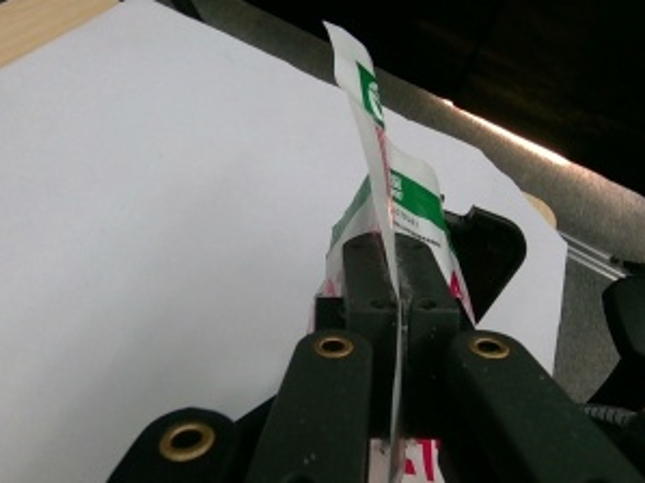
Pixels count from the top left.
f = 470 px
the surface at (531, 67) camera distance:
48.2 inches
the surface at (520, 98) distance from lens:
51.0 inches
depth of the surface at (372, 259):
4.1 inches
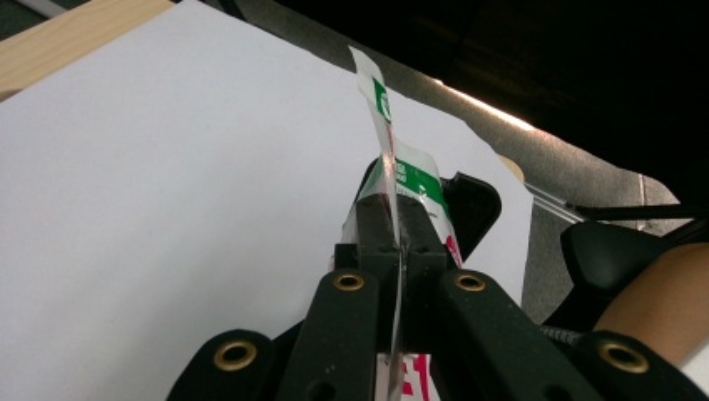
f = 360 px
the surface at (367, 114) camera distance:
16.8 inches
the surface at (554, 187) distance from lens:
55.8 inches
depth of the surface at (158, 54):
16.0 inches
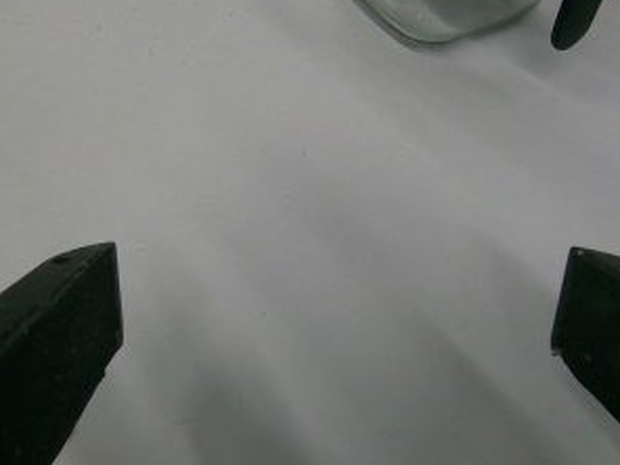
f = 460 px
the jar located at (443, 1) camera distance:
7.7 inches
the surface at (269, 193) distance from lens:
5.7 inches
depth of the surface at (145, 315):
4.9 inches
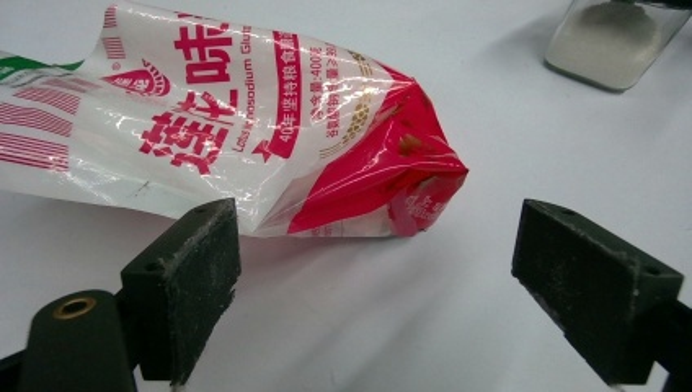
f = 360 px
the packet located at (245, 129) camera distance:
5.1 inches
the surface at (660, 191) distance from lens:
8.7 inches
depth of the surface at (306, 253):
6.8 inches
